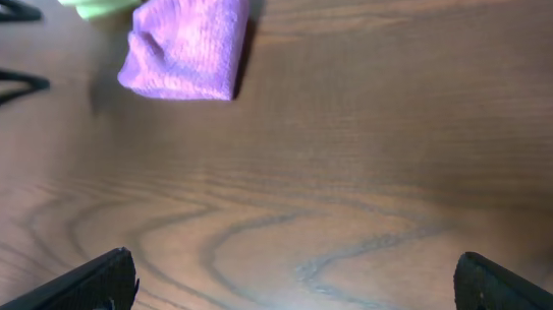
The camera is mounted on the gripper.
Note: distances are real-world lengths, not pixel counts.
From point 158,164, how far is point 61,172? Answer in a sentence. My estimate is 6.9 inches.
From point 373,246, how far is point 45,267? Answer in a sentence. My estimate is 14.6 inches.
From point 340,87, how far is point 368,180? Answer in a sentence. My estimate is 3.6 inches.
Guess how far point 368,180 is from the lens. Answer in a sentence. That's 9.8 inches.
the depth at point 158,164? Tell me briefly. Looks like 14.3 inches.
Depth estimate for point 340,87, please. Tell me briefly. About 11.5 inches.
